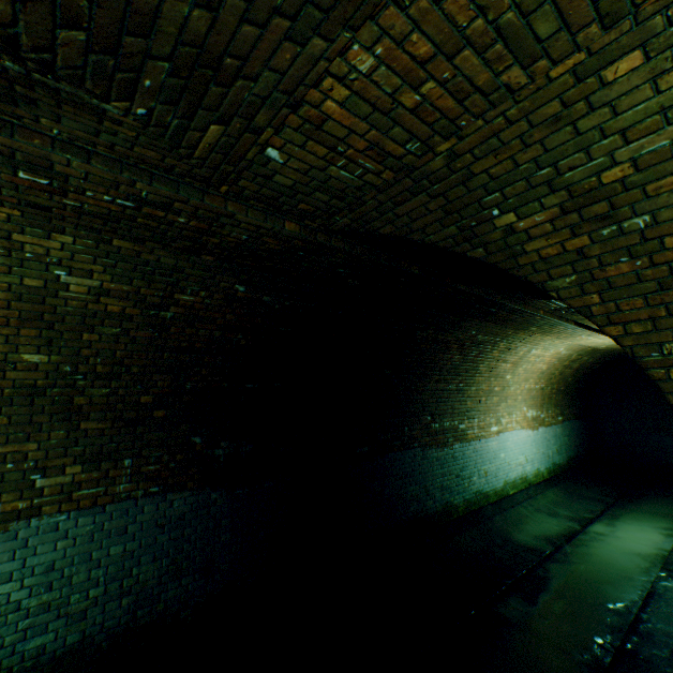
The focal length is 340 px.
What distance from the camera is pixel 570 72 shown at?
5.11 feet

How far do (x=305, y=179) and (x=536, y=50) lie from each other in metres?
1.35

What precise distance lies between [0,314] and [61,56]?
2963 mm

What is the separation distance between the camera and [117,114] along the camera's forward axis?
149cm

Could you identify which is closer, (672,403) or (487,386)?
(672,403)

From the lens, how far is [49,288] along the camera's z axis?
3071 millimetres

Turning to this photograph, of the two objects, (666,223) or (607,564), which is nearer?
(666,223)

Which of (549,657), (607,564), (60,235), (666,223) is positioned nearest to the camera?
(666,223)

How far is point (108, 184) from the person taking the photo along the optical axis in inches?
82.0

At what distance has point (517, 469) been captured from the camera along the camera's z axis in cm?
997

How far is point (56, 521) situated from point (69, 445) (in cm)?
76

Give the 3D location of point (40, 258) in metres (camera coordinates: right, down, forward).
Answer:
(-2.45, -0.64, 2.85)

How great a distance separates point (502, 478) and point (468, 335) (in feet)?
15.9

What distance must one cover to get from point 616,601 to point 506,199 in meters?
7.19

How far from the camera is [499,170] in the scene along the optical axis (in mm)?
2098

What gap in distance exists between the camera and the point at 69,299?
3.21 metres

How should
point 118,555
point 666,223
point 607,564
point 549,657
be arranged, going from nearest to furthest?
point 666,223 → point 118,555 → point 549,657 → point 607,564

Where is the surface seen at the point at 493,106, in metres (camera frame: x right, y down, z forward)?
(0.81, -1.18, 1.75)

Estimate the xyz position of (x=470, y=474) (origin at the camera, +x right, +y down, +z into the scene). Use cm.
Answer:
(333, 340, 845)

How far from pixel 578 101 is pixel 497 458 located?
949cm

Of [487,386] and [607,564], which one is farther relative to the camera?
[487,386]

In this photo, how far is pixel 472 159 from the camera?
81.2 inches

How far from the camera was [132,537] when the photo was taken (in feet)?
13.0
